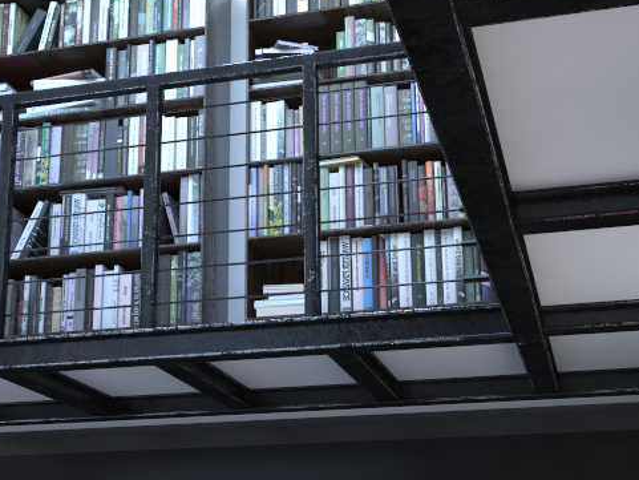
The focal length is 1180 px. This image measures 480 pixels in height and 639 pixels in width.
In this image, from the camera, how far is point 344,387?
13.6 ft

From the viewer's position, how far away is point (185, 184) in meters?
4.30

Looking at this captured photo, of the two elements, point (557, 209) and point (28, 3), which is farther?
point (28, 3)

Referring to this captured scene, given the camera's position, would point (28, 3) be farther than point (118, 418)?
Yes

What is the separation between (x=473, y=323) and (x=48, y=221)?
1934 mm

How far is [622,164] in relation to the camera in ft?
7.28

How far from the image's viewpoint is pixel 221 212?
14.5ft

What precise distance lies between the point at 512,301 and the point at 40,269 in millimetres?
2225

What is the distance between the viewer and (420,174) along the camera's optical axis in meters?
4.11

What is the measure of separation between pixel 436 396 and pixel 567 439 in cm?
48

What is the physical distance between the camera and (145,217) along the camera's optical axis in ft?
11.7

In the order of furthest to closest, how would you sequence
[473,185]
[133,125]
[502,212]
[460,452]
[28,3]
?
[28,3] > [133,125] > [460,452] > [502,212] > [473,185]

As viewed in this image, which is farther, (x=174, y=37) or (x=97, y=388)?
(x=174, y=37)

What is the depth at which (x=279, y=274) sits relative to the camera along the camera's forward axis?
438cm

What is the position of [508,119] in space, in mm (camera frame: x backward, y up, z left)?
(-2016, 204, -317)

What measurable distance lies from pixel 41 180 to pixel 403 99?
1.40 metres

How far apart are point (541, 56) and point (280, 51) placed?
2.60 metres

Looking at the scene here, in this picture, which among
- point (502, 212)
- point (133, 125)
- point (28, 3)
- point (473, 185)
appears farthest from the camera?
point (28, 3)

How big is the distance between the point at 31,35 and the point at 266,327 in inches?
78.2

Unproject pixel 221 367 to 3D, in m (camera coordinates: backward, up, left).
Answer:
(-3.86, -0.42, 0.32)

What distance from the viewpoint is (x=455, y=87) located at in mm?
1718

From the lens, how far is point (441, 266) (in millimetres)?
3994

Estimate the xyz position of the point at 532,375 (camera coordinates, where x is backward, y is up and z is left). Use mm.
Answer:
(-3701, -423, -661)
